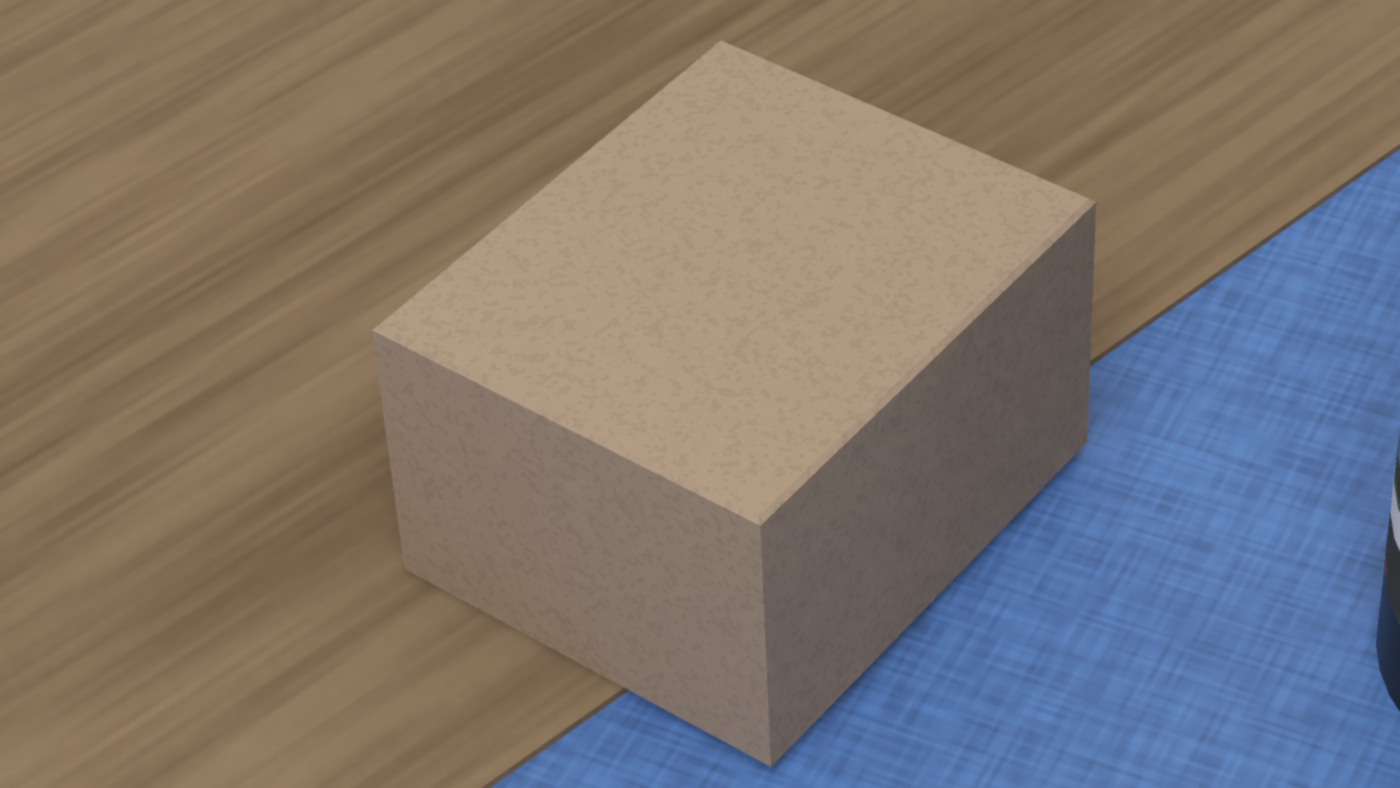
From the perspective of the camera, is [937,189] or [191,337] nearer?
[937,189]

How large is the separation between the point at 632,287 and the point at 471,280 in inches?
0.89

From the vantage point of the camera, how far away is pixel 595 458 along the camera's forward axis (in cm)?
49.6

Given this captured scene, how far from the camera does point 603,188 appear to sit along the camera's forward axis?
532 millimetres

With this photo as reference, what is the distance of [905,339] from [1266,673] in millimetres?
72

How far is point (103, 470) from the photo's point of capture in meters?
0.56

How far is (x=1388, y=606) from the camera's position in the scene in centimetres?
51.4

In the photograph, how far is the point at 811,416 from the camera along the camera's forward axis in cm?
49.5

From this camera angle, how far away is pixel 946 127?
0.61 metres

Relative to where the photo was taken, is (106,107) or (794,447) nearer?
(794,447)

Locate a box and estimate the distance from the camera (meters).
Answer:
(740,393), 0.499 meters

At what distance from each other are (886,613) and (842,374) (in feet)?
0.14

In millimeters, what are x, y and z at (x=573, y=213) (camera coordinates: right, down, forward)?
(-18, -26, 528)

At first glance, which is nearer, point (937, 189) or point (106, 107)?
point (937, 189)

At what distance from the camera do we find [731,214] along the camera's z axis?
1.726 ft

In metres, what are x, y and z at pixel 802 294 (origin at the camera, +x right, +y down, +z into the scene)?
(0.014, -0.014, 0.513)

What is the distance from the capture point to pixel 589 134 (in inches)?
24.34
